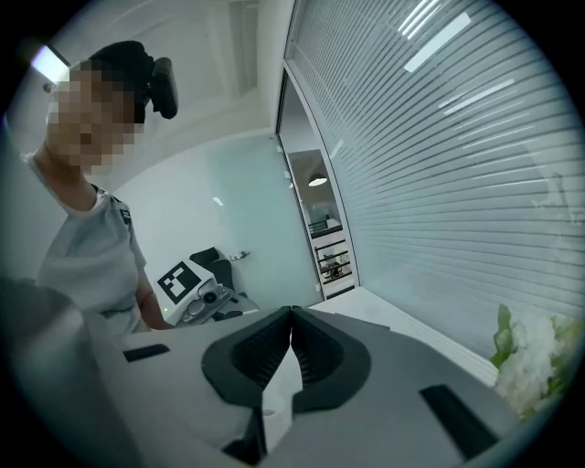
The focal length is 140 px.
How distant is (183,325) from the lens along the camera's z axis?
0.142 m

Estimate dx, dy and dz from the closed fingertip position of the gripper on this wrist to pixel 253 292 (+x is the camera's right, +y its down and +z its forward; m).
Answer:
(-0.452, 0.616, 1.388)

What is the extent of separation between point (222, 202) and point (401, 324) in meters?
1.698

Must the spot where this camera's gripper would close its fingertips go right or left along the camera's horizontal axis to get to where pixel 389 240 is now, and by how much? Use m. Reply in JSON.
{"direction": "right", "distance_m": 0.345}

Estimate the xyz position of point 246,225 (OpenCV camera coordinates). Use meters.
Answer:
(-0.514, -0.098, 1.458)

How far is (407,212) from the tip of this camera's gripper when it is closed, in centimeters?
42.3

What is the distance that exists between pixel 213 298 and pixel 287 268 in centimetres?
141.5

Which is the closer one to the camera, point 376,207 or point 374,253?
point 376,207

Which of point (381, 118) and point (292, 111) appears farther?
point (292, 111)

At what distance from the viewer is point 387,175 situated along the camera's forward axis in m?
0.364

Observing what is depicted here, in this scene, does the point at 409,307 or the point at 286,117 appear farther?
the point at 286,117

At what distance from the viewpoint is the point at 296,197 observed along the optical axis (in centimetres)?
153.6

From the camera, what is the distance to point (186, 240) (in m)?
1.366

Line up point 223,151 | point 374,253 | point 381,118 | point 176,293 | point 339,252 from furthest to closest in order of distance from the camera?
point 339,252 > point 223,151 > point 374,253 > point 381,118 > point 176,293

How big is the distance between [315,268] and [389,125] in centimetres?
149.8

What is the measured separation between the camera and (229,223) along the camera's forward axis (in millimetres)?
1431

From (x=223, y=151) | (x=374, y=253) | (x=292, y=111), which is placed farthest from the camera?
(x=223, y=151)

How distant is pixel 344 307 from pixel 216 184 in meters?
1.648

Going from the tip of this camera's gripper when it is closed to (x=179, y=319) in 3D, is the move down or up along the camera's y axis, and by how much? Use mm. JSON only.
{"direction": "down", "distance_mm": 66}

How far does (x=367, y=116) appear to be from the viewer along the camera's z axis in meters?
0.330

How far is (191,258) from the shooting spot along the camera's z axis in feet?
4.305

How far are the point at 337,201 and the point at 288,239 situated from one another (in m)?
0.943

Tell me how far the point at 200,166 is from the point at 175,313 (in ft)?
5.893

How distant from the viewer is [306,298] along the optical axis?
62.84 inches

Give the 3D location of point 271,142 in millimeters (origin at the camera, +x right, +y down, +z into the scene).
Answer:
(-269, -1112, 1470)

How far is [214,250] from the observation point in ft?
4.558

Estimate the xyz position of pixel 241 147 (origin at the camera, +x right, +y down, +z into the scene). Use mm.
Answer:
(-613, -1031, 1424)
